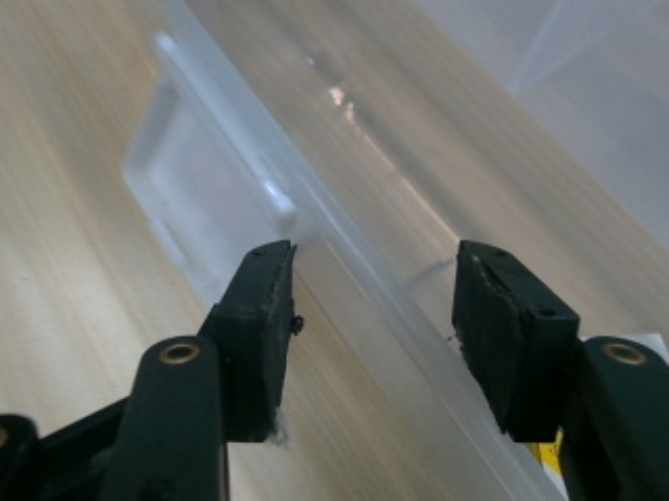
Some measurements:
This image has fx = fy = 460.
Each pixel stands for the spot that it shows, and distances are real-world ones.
Q: need distance pixel (578, 364) to pixel (254, 53)
No need to be exact.
A: Somewhere around 9in.
Q: Please estimate how far pixel (567, 155) lies from pixel (139, 145). No need to be exact.
A: Just about 8in.
Q: How far into the scene is pixel (490, 370), counting from the camera? No need to be exact.
A: Maybe 3in.
